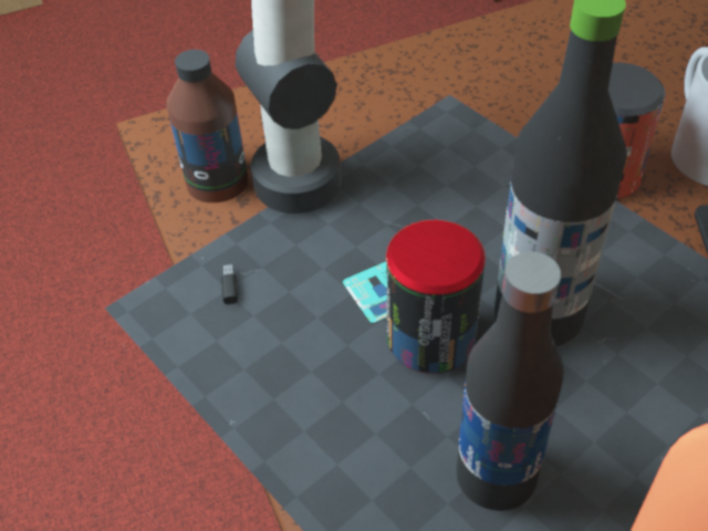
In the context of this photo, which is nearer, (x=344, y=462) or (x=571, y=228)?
(x=571, y=228)

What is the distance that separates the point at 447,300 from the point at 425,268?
0.028m

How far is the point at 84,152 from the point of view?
7.167ft

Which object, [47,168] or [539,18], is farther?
[47,168]

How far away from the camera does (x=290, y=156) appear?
81.1 centimetres

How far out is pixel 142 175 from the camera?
0.890 meters

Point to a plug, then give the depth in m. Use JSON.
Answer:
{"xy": [229, 285], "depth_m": 0.776}

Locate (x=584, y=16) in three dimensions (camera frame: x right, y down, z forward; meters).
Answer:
(0.137, -0.148, 0.527)

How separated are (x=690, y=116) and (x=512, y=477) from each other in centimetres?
41.5

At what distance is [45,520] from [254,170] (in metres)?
0.995

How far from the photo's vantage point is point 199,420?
5.486 feet

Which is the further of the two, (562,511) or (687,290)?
(687,290)

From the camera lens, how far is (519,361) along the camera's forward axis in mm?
521

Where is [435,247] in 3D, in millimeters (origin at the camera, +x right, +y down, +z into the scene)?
(61, -14, 665)

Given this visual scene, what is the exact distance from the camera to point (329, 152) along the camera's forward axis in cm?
85.0

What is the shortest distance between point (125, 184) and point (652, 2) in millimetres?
1383

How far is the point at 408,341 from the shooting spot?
27.34 inches

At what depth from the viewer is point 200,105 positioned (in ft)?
2.561

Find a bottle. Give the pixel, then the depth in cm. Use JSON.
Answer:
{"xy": [570, 168], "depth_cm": 59.0}
